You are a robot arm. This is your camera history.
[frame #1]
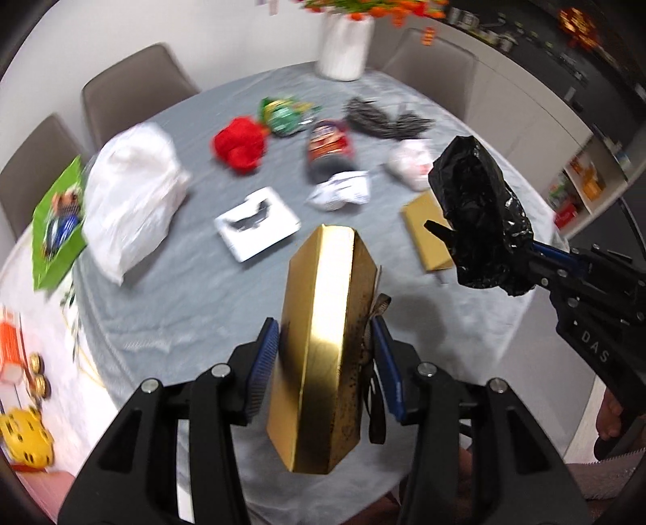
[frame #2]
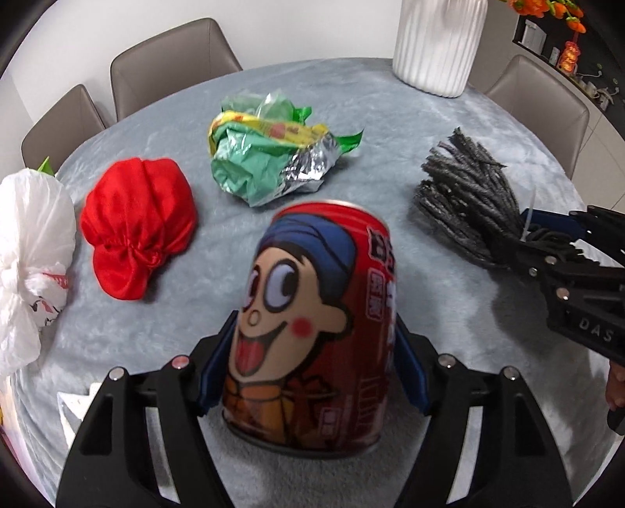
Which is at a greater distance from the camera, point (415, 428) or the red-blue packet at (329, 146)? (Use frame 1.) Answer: red-blue packet at (329, 146)
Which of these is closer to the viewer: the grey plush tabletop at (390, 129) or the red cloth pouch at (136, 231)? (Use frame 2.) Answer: red cloth pouch
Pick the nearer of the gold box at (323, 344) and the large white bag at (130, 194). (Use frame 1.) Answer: gold box
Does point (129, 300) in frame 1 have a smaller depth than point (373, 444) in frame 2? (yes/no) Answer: No.
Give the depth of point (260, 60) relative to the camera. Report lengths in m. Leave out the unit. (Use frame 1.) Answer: 0.885
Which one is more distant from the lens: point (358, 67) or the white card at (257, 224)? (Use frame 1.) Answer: point (358, 67)
